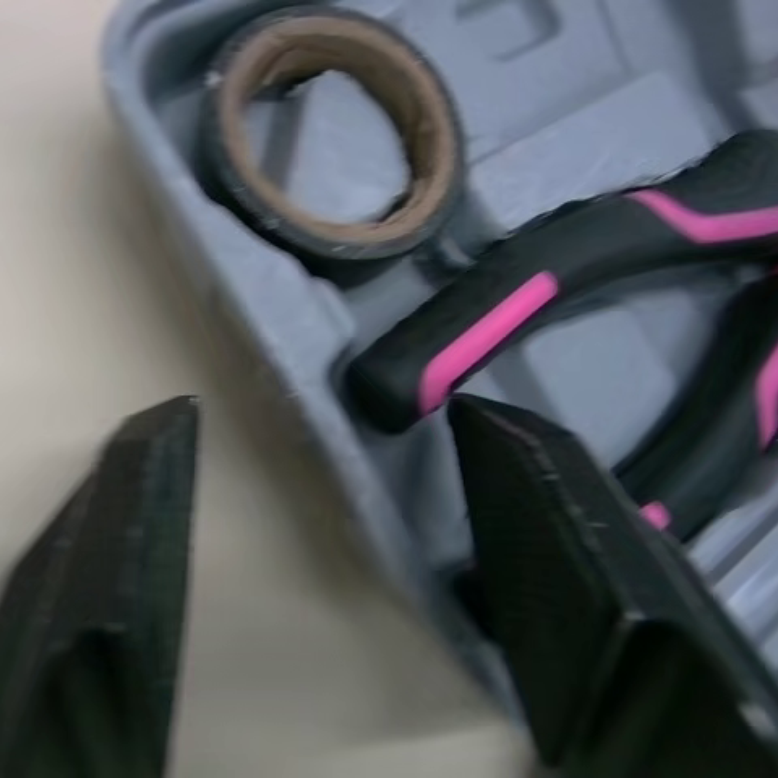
Given that the tape roll at (292, 44) won't move, must the pink bit strip at (483, 336) go left or right to reach it? Answer in JSON.
=> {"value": "left"}
Horizontally in the photo, is the path from the tape roll at (292, 44) to the tool case at (587, 98) to the right or to the left? Answer in JSON.
=> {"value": "right"}
To land on the tool case at (587, 98), should the pink bit strip at (483, 336) move up or down on screen? Answer in JSON.
=> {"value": "up"}
Is the tape roll at (292, 44) too wide to go between the gripper's fingers at their full opening of 19 mm? Answer in JSON.
=> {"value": true}
Considering only the image's vertical axis, to reach the pink bit strip at (483, 336), which way does the tape roll at (292, 44) need to move? Answer in JSON.
=> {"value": "down"}
